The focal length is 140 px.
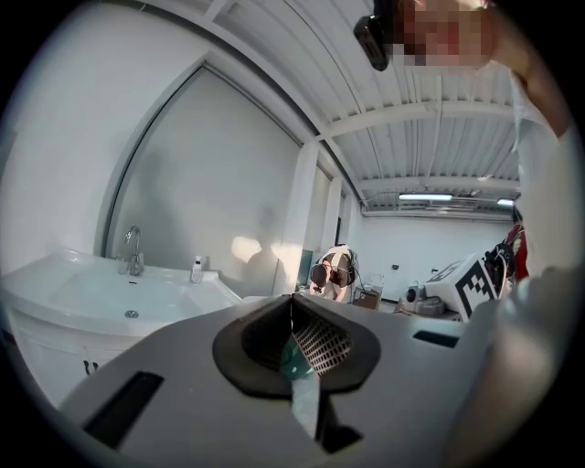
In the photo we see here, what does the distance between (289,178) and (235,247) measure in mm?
983

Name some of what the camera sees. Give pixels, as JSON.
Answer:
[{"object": "sink", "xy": [101, 293]}]

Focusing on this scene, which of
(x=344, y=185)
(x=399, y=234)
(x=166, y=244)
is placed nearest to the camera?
(x=166, y=244)

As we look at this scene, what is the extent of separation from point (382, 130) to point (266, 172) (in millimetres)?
1617

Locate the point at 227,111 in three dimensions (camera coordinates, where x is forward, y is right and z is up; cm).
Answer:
(88.2, -53.1, 102.2)

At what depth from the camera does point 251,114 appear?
1073 millimetres

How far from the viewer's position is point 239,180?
3.510 ft

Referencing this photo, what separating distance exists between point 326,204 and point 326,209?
0.316 feet

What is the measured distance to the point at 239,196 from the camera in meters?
1.077

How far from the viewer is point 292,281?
142.6 centimetres

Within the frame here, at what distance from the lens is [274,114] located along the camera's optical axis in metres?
1.246

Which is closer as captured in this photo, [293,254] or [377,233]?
[293,254]

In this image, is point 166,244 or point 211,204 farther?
point 211,204

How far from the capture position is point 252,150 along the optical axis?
1136mm

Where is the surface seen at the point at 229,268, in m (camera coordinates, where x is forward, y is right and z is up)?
(1.041, -0.485, -0.296)

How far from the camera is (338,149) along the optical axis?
1749 millimetres

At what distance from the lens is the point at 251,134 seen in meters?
1.106

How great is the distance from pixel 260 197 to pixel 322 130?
46.49 inches
